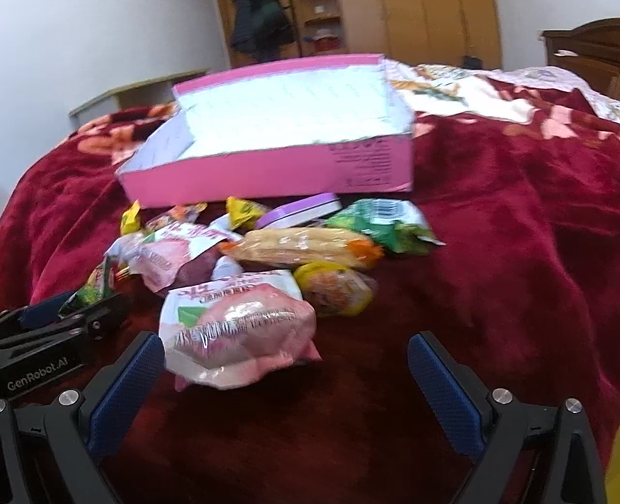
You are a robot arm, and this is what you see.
In camera coordinates, the spot at pixel (189, 110) has a depth of 35.3 cm.
The spot at pixel (231, 225) is at a depth of 23.0 cm.
Relative to the camera, the spot at pixel (371, 473) sits at a depth of 9.7 cm.
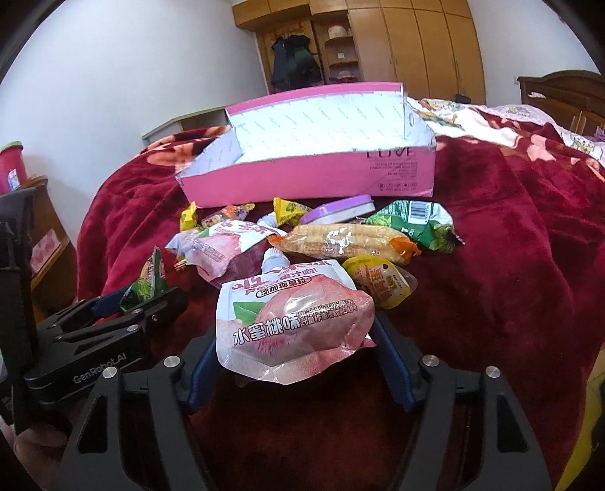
In camera coordinates, the spot at pixel (427, 222) has a depth of 13.2 cm.
The spot at pixel (276, 300) is at a depth of 9.6 cm.
Relative to the camera, the spot at pixel (193, 135) sits at a depth of 52.8 cm.
